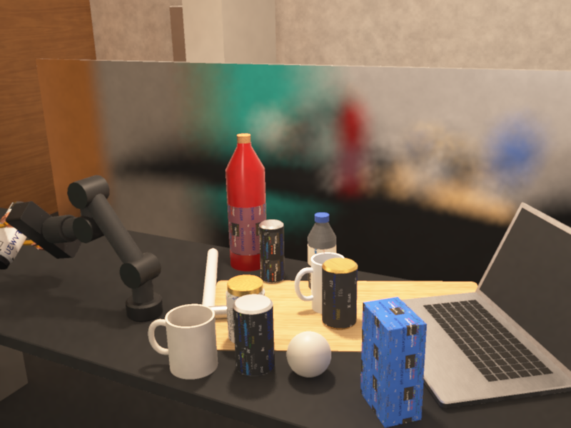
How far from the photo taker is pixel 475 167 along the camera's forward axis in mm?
1474

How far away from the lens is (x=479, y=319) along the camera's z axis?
1133mm

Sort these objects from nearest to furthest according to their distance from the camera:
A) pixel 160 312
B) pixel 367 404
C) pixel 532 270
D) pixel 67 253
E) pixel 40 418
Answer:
1. pixel 367 404
2. pixel 532 270
3. pixel 160 312
4. pixel 67 253
5. pixel 40 418

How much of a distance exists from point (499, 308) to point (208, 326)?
56.5 cm

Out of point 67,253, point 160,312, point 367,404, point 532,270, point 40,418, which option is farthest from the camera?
point 40,418

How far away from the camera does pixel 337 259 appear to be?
3.750ft

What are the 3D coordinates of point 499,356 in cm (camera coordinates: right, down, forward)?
(36.0, 23.9, 101.4)

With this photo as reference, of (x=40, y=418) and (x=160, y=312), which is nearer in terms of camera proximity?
(x=160, y=312)

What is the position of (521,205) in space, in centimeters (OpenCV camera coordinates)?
(46.8, -1.6, 119.9)

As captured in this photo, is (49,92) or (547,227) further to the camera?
(49,92)

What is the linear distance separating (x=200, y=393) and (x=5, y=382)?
140.1 centimetres

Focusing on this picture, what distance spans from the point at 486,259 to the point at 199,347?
33.63 inches

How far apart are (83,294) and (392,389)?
74.5cm

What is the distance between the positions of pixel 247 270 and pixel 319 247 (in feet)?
0.74

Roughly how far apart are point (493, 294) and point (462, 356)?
21.9 cm

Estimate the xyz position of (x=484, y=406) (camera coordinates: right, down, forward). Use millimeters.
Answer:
(301, 291, 912)

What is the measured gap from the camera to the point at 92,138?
201.5cm

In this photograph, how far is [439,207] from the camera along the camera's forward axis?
5.071 ft

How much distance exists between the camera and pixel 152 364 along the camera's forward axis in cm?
104.2

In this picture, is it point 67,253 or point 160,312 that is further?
point 67,253

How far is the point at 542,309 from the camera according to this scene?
105.5 cm

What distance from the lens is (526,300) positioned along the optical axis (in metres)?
1.10

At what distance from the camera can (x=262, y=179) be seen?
1.36 m
